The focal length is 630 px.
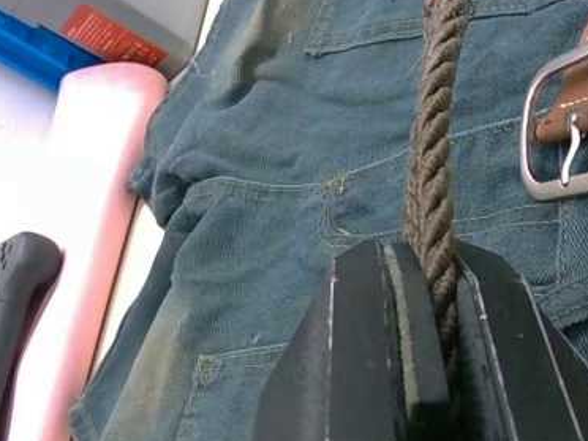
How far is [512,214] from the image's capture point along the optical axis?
0.205 m

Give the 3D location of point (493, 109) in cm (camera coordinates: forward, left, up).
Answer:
(23.6, -7.7, 4.3)

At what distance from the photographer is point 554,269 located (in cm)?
18.0

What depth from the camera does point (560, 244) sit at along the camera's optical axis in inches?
7.18

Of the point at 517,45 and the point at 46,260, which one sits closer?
the point at 517,45

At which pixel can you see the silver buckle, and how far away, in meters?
[580, 116], 0.180 meters

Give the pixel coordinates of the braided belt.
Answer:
(433, 149)

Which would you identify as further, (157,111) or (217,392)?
(157,111)

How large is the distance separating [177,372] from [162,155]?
0.177 metres

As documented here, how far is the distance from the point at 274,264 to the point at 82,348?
0.674 feet

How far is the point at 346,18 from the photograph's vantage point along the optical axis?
36.7 centimetres

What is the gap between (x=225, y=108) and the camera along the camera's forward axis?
416 mm

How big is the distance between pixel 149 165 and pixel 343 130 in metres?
0.212

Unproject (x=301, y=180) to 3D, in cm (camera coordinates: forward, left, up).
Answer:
(33.3, -0.4, 2.1)

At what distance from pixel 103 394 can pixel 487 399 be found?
37.8cm

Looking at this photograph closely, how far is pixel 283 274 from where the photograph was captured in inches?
12.32

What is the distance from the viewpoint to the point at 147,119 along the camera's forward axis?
0.534 m

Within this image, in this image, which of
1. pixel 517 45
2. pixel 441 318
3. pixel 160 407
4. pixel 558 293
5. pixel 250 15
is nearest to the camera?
pixel 441 318

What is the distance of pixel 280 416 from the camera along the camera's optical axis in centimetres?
6.0
